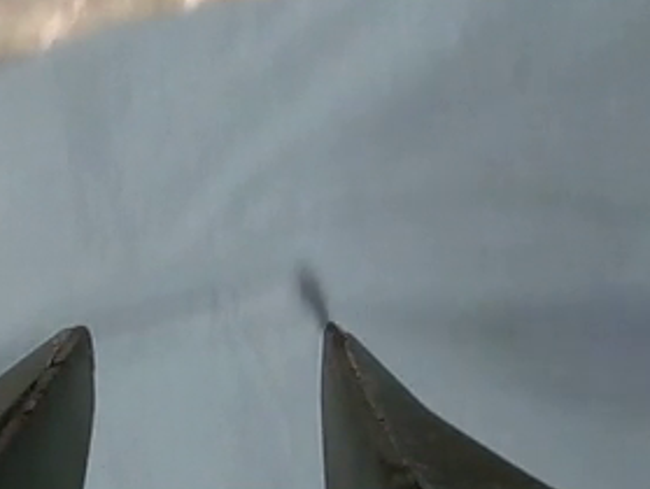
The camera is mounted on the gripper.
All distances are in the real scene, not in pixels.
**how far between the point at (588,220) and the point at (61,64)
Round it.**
6 in

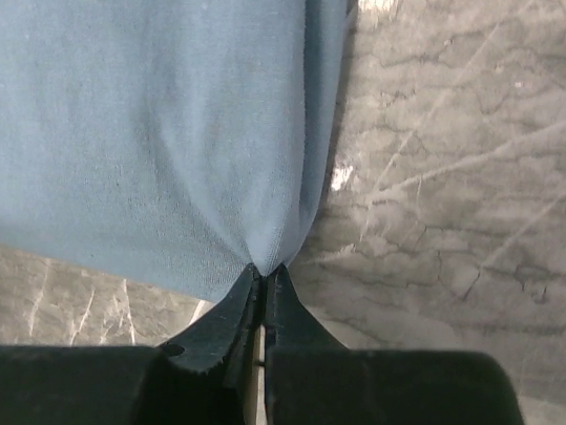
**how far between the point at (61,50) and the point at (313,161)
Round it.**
4 in

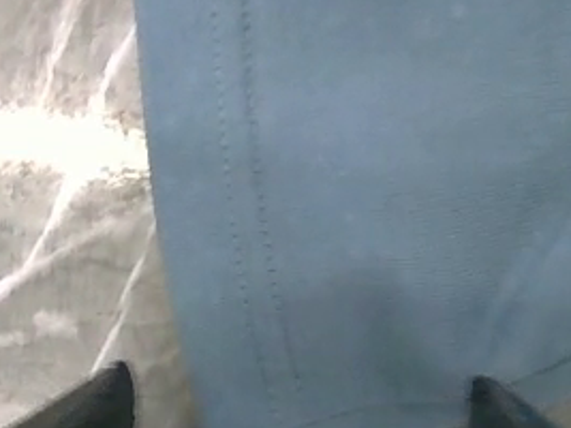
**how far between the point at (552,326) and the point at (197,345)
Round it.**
3 in

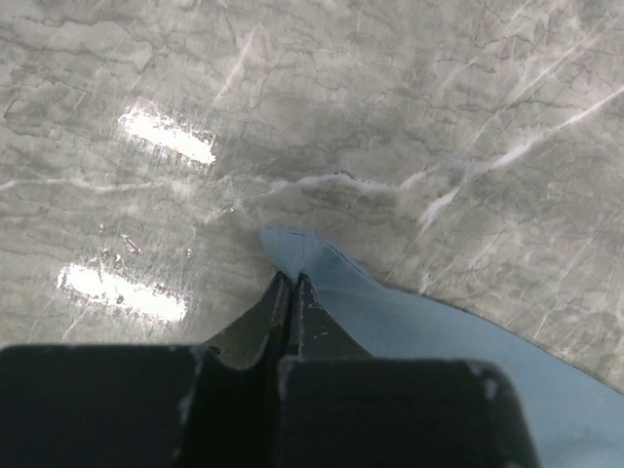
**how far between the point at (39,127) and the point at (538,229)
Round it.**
8 in

